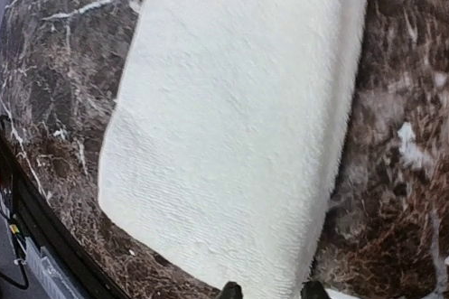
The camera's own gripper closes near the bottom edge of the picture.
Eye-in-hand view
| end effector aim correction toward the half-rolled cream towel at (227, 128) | 2.0 cm to the left; 3.4 cm up |
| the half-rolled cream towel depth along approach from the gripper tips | 5.8 cm |
